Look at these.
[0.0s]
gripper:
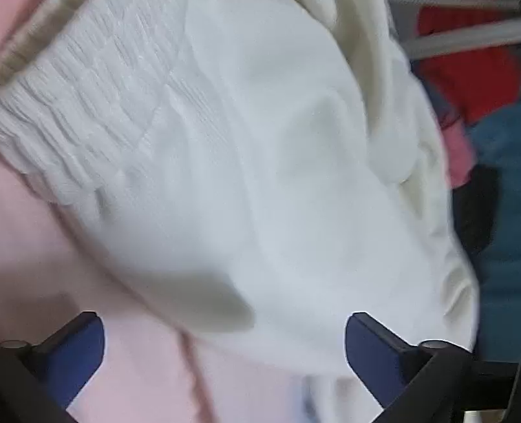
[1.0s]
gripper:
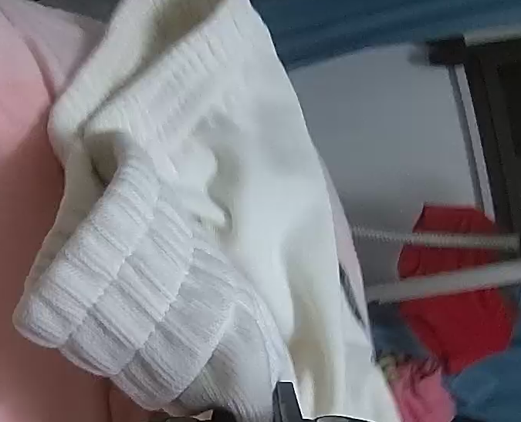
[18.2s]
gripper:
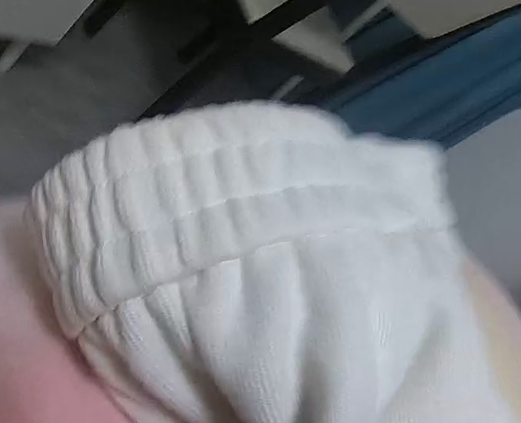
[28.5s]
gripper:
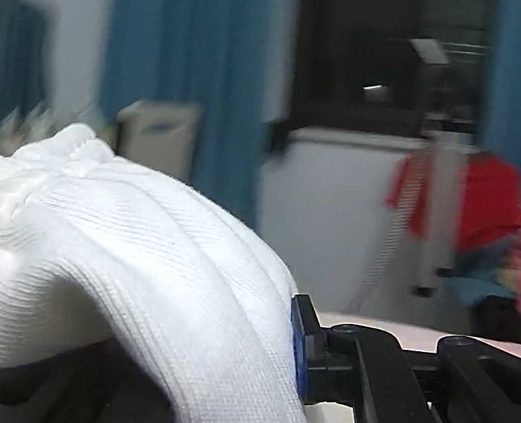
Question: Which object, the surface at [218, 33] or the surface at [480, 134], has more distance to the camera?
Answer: surface at [218, 33]

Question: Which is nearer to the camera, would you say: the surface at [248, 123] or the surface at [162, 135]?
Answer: surface at [162, 135]

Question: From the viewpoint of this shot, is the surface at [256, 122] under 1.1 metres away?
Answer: no

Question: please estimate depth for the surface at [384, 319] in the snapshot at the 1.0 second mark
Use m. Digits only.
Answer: 1.47

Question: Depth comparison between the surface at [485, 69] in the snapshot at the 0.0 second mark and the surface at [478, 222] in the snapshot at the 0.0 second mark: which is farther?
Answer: surface at [478, 222] in the snapshot at the 0.0 second mark

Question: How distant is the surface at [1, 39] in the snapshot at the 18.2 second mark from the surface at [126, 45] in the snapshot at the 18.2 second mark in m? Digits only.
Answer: 0.38

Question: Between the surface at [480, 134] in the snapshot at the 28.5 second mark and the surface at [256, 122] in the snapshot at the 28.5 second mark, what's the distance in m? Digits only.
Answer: 0.77

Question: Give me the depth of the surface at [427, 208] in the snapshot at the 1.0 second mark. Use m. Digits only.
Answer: 1.44

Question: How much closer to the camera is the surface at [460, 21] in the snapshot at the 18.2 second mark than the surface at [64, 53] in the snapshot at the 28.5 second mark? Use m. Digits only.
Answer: 0.71

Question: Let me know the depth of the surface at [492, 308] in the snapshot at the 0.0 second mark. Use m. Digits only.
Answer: 1.80

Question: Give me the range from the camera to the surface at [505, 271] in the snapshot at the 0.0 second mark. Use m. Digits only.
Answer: 1.71

